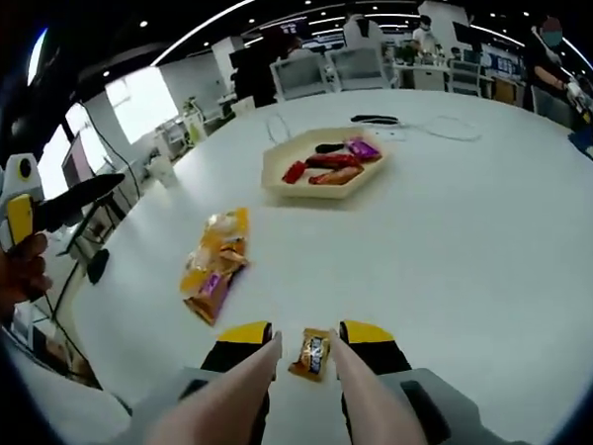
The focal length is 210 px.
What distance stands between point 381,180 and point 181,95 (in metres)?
5.971

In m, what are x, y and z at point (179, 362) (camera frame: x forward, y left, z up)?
(0.152, 0.121, -0.140)

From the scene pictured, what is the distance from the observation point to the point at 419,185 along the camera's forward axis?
0.789ft

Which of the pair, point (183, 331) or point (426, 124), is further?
point (426, 124)

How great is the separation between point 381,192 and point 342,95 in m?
0.699

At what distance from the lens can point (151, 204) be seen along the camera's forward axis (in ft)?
1.515

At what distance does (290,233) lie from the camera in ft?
0.794

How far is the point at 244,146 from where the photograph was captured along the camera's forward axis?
525 millimetres

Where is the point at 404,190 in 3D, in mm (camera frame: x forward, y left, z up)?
(242, -139, 42)

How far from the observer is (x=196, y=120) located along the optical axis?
3.088 m

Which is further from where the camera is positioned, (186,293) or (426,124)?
(426,124)

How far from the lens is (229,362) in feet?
0.207

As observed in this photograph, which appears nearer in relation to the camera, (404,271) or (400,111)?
(404,271)

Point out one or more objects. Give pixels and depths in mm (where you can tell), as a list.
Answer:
- white table (461, 237): 168 mm
- beige hexagonal tray (281, 164): 359 mm
- white cable (404, 126)
- small orange snack packet (310, 352): 135 mm

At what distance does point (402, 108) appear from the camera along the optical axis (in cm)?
48.4

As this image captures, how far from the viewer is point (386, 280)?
0.167 m

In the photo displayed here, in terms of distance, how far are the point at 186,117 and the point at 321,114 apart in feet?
12.268

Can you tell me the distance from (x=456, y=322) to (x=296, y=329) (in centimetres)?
13.4
